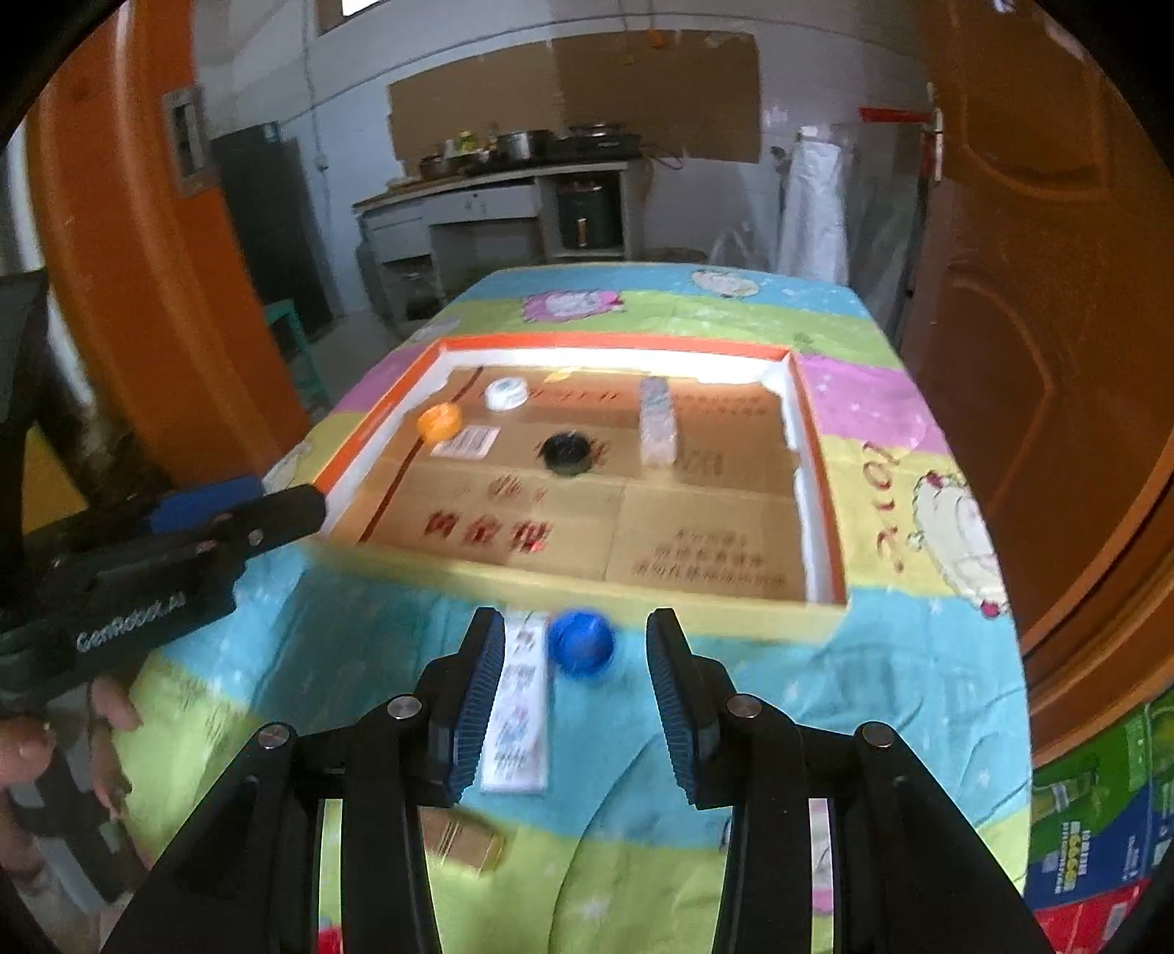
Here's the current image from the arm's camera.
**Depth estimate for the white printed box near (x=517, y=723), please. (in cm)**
16.7

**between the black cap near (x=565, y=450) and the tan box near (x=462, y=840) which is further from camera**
black cap

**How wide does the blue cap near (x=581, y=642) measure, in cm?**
3.0

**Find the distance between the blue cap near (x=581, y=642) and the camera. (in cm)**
18.8

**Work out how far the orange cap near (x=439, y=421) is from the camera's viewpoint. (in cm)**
30.2

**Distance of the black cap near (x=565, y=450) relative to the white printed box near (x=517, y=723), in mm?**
158

